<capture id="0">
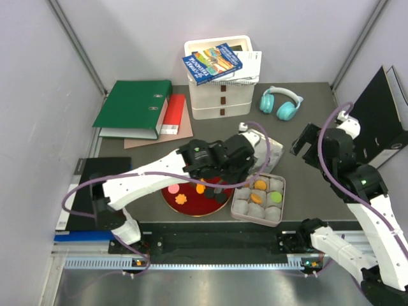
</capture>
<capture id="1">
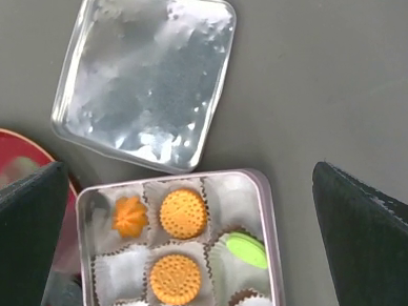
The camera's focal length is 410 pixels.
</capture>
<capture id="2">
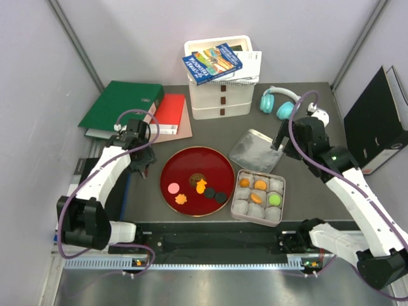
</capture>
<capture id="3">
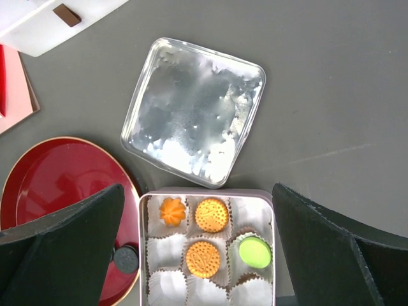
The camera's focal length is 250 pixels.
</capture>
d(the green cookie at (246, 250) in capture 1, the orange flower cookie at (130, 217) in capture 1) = 13 centimeters
